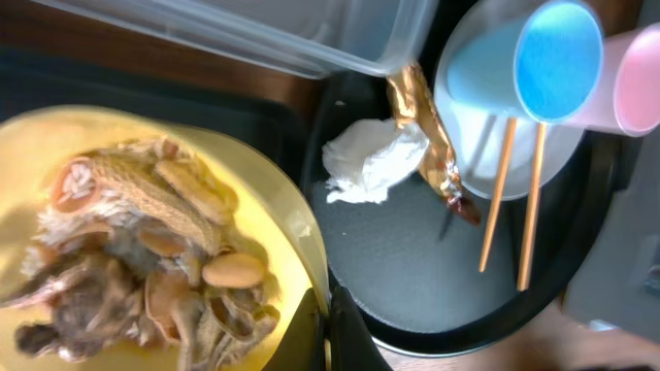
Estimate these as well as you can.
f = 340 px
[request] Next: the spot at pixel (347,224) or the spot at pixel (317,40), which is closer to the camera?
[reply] the spot at pixel (317,40)
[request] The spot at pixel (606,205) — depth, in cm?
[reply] 37.6 centimetres
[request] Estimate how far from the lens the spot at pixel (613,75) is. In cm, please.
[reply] 23.9 centimetres
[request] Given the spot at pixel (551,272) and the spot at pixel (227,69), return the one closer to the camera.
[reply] the spot at pixel (227,69)
